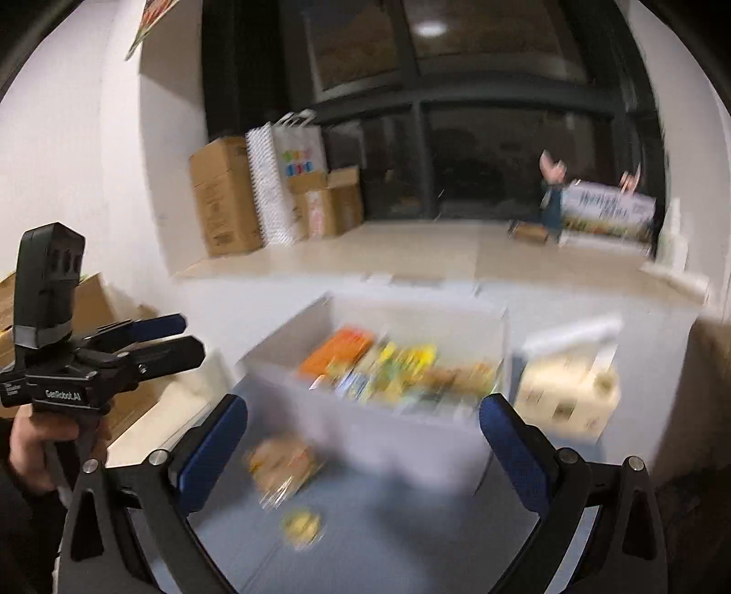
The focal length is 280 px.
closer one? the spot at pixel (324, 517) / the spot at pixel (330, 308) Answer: The spot at pixel (324, 517)
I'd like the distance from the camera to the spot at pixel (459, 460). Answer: 0.214 m
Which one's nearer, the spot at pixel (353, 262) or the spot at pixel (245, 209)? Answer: The spot at pixel (353, 262)
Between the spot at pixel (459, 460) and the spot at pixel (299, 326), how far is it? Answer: 0.282 m
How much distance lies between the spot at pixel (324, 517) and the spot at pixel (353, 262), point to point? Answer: 0.460 m
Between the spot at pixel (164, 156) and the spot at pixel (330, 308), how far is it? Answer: 0.820 m
